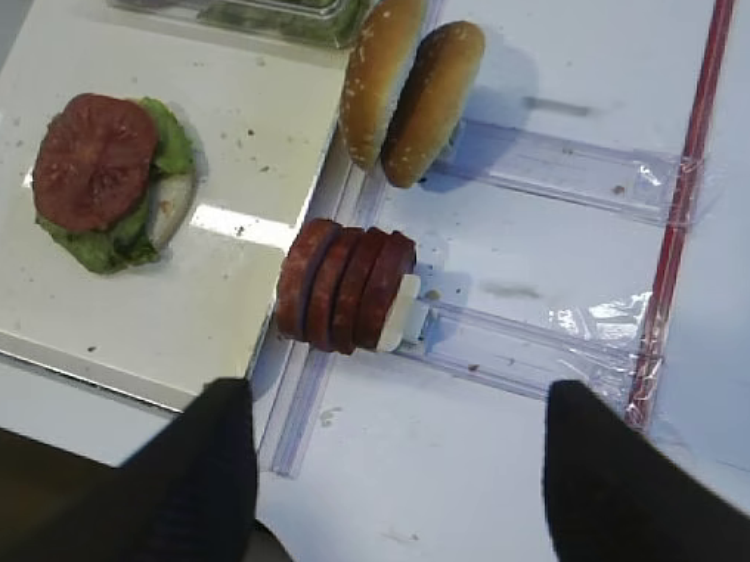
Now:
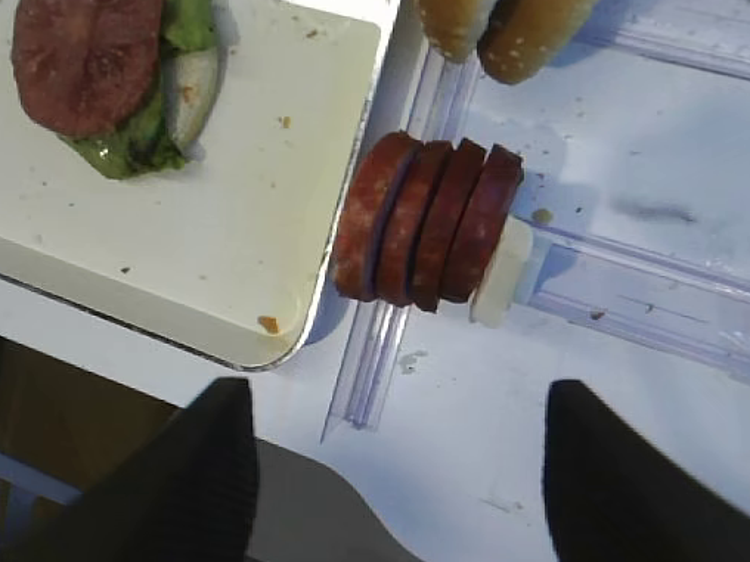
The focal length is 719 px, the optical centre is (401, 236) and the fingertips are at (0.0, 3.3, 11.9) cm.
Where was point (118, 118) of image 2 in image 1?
[110, 219]
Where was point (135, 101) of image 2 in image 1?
[125, 207]
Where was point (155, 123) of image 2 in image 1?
[138, 226]
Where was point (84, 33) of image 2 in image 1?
[94, 157]
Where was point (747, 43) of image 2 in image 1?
[564, 178]
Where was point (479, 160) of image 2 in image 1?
[383, 236]
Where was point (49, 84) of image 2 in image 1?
[61, 192]
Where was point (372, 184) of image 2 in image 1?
[307, 240]
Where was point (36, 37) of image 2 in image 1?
[56, 159]
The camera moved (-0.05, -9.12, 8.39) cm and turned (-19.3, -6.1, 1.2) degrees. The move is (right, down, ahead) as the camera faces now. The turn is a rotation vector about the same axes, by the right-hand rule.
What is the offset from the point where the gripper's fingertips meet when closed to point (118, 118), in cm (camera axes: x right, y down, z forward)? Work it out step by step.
Match in image 1: (110, 219)
Lens distortion: small
With the camera's turn undone = (110, 219) rotated by (19.3, 6.1, -1.2) degrees = (178, -24)
Parallax in y = -24 − 118 = -142 px
Pixels from centre = -24 − 236 = -260 px
Depth = (focal length × move down − pixels from centre × move ahead) ÷ parallax = (719 × (-9.12) − (-260) × 8.39) ÷ (-142) = (-6557.28 − (-2181.4)) ÷ (-142) = -4375.88 ÷ (-142) = 30.8 cm
Right of the camera = (x − centre x) × depth ÷ focal length = (118 − 401) × 30.8 ÷ 719 = -12.1 cm
Down from the camera = (y − centre y) × depth ÷ focal length = (118 − 236) × 30.8 ÷ 719 = -5.1 cm
From the fingertips = (right, down, depth) − fingertips = (-12.1, -5.1, 30.8) − (0.0, 3.3, 11.9) = (-12.1, -8.4, 18.9) cm
Would closing now pinch that exact spot? no
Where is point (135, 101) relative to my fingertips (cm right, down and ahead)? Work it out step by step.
Match in image 1: (125, 207)
Lens distortion: small
With the camera's turn undone = (125, 207) rotated by (19.3, 6.1, -1.2) degrees = (191, -38)
Parallax in y = -38 − 101 = -139 px
Pixels from centre = -38 − 236 = -274 px
Depth = (focal length × move down − pixels from centre × move ahead) ÷ parallax = (719 × (-9.12) − (-274) × 8.39) ÷ (-139) = (-6557.28 − (-2298.86)) ÷ (-139) = -4258.42 ÷ (-139) = 30.6 cm
Right of the camera = (x − centre x) × depth ÷ focal length = (135 − 401) × 30.6 ÷ 719 = -11.3 cm
Down from the camera = (y − centre y) × depth ÷ focal length = (101 − 236) × 30.6 ÷ 719 = -5.7 cm
From the fingertips = (right, down, depth) − fingertips = (-11.3, -5.7, 30.6) − (0.0, 3.3, 11.9) = (-11.3, -9.0, 18.7) cm
Would closing now pinch that exact spot? no
